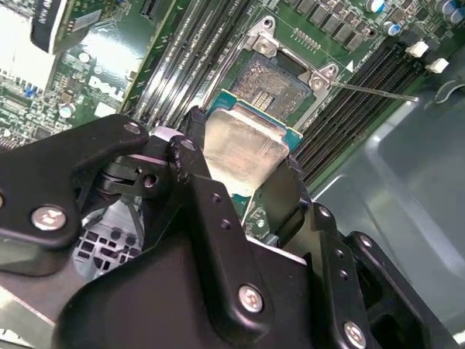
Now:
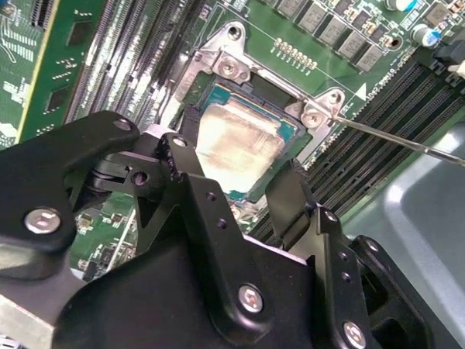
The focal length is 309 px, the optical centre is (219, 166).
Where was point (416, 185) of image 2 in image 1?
[388, 135]
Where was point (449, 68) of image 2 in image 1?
[405, 50]
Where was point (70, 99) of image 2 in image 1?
[156, 65]
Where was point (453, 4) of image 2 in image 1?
[408, 9]
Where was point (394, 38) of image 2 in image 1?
[371, 30]
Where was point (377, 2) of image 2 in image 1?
[360, 6]
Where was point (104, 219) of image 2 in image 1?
hidden
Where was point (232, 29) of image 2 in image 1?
[267, 21]
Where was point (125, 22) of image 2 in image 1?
[199, 15]
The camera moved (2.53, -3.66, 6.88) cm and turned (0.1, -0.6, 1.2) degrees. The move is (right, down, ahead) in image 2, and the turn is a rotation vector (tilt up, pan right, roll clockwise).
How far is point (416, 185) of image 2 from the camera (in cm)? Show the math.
Same point in image 1: (388, 135)
Lens distortion: small
Without the rotation = (388, 135) rotated by (-0.1, 0.6, -1.2) degrees = (392, 132)
Parallax in y = 132 - 185 = -53 px
Pixels from centre = 132 - 166 = -34 px
Depth = (focal length * move down - pixels from centre * move ahead) / parallax = (309 * (-3.66) - (-34) * 6.88) / (-53) = (-1130.94 - (-233.92)) / (-53) = -897.02 / (-53) = 16.9 cm
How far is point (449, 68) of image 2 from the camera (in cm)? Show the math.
Same point in image 1: (405, 50)
Lens distortion: small
Without the rotation = (405, 50) rotated by (-0.1, 0.6, -1.2) degrees = (407, 46)
Parallax in x = 407 - 449 = -42 px
Pixels from centre = 407 - 219 = 188 px
Depth = (focal length * move right - pixels from centre * move ahead) / parallax = (309 * 2.53 - 188 * 6.88) / (-42) = (781.77 - 1293.44) / (-42) = -511.67 / (-42) = 12.2 cm
